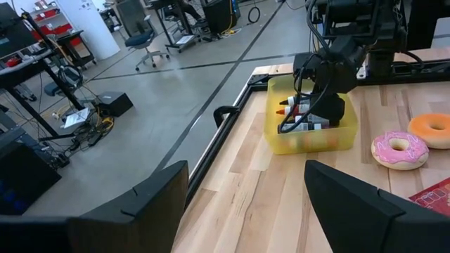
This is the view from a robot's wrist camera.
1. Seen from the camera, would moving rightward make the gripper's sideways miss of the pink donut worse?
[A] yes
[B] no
B
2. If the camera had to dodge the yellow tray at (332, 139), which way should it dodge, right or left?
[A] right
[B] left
B
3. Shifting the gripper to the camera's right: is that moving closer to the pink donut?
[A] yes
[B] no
A
